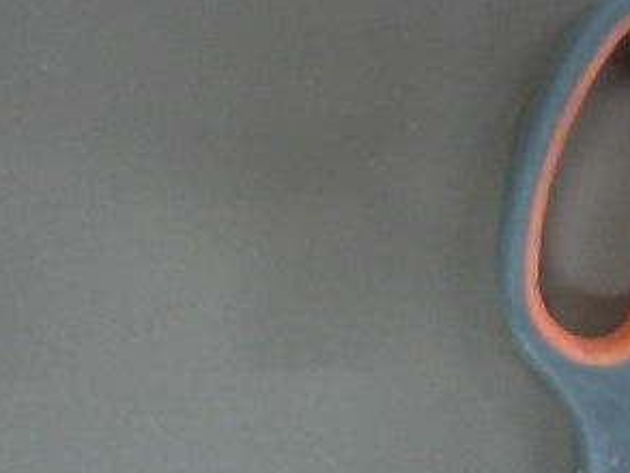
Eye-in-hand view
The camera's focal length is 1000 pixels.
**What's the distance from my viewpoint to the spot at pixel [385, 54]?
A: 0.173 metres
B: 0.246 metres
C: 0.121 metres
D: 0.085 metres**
A

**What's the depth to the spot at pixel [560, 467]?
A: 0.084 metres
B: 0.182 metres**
B

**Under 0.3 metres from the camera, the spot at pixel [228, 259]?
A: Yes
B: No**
A

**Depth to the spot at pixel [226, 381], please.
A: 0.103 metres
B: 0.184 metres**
B

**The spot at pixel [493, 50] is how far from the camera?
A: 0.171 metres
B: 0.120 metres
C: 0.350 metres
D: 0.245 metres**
A

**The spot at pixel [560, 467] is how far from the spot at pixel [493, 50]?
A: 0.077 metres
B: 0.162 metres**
A

